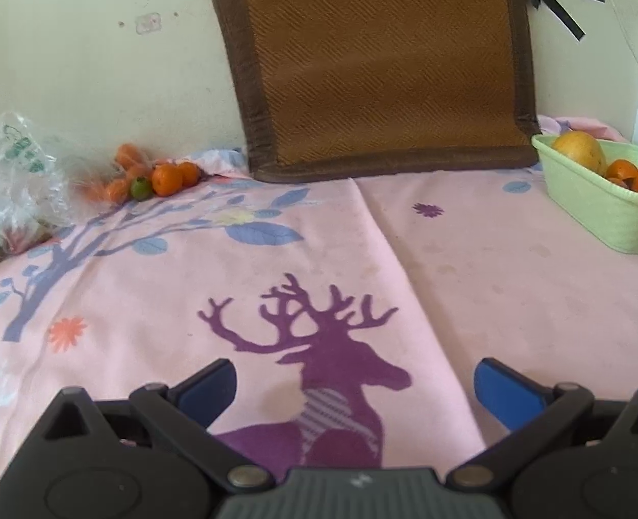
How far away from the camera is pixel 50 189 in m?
0.34

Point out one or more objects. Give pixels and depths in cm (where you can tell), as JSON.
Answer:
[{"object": "cream wall", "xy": [71, 25]}, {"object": "brown woven mat", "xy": [382, 50], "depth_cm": 40.7}]

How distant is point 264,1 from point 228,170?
0.21 meters

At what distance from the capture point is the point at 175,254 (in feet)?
0.93

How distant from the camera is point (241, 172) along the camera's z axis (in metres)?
0.45

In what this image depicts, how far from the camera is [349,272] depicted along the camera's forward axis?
0.24 m

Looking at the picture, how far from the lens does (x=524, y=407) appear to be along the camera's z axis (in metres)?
0.10

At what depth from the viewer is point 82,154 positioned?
15.82 inches

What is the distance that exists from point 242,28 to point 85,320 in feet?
1.20

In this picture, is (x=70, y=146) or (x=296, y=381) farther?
(x=70, y=146)

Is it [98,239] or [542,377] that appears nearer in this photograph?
[542,377]

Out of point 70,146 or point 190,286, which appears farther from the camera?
point 70,146

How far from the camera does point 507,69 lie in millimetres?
409

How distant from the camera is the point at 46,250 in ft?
1.09

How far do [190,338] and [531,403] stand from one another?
17.0 centimetres

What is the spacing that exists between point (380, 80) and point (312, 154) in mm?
125

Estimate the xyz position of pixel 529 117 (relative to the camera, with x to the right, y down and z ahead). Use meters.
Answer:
(0.286, -0.202, 0.446)

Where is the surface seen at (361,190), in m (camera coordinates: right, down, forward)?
(0.039, -0.065, 0.353)
